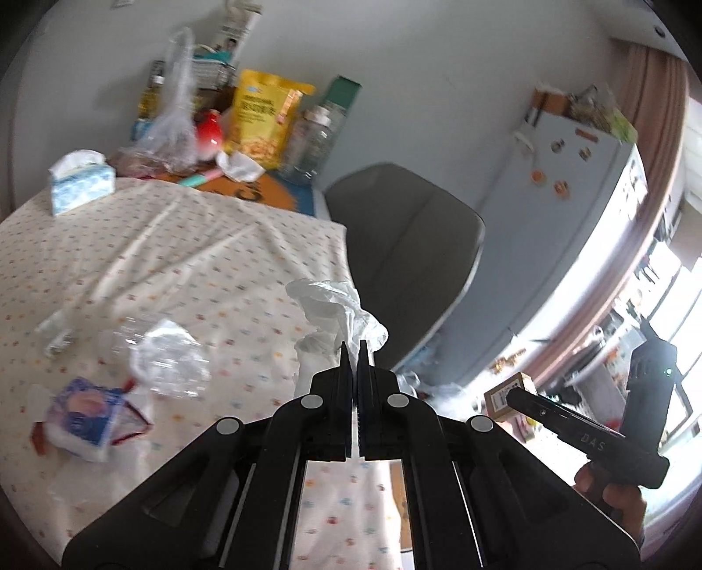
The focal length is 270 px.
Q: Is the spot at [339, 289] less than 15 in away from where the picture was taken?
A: Yes.
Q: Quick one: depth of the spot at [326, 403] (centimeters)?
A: 8.1 cm.
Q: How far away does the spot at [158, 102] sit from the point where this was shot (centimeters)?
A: 42.5 cm.
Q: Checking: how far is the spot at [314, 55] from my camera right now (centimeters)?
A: 66.7 cm.
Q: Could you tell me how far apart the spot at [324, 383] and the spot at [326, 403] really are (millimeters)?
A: 12 mm.
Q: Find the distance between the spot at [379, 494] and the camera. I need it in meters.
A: 0.182 m.
